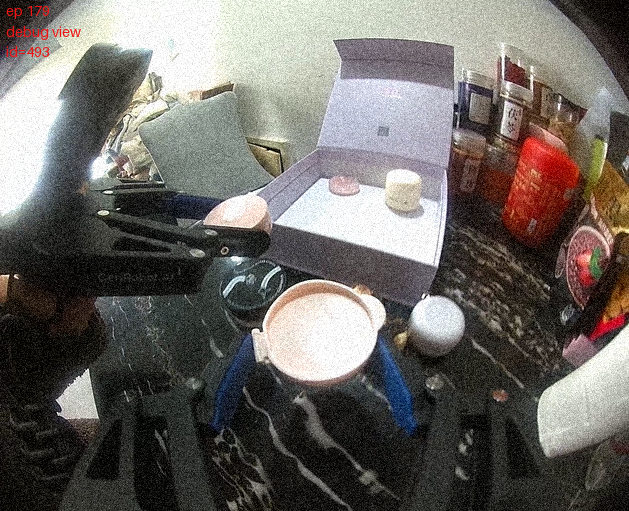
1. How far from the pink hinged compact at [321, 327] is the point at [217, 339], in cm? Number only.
15
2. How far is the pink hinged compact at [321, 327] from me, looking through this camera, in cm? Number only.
12
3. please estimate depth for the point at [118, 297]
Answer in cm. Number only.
28
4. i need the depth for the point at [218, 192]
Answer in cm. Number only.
86
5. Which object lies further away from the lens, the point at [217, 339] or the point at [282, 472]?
point at [217, 339]
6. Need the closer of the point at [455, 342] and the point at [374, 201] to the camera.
point at [455, 342]
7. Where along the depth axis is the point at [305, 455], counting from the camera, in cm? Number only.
15
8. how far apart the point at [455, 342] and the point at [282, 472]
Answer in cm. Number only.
17
